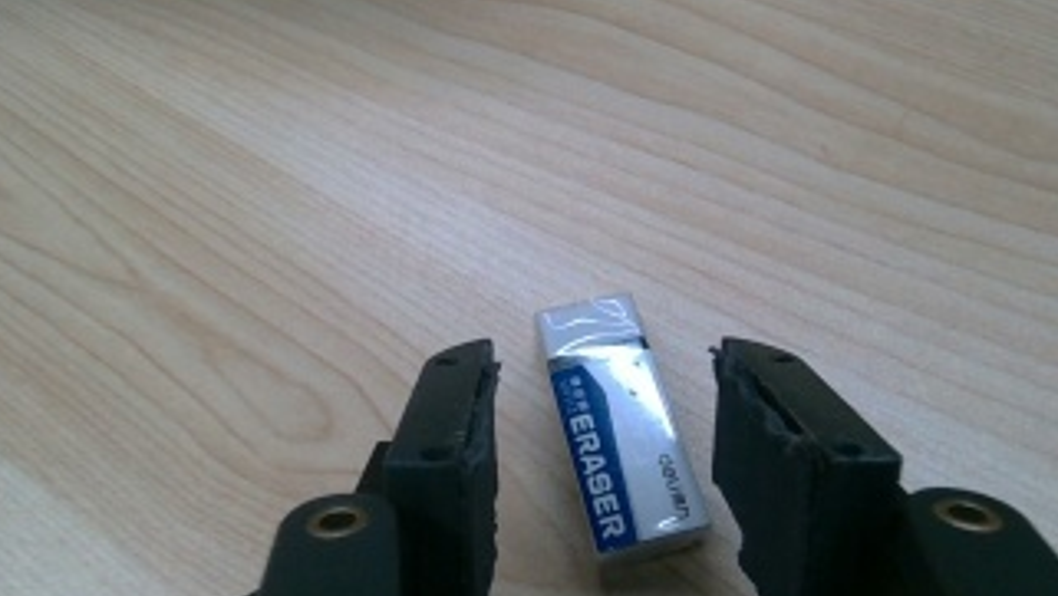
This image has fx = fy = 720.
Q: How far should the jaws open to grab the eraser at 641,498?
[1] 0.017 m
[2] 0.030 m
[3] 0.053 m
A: [1]
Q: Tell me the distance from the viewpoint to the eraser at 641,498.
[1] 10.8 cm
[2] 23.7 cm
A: [1]
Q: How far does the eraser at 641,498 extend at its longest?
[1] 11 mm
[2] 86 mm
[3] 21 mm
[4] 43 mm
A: [4]
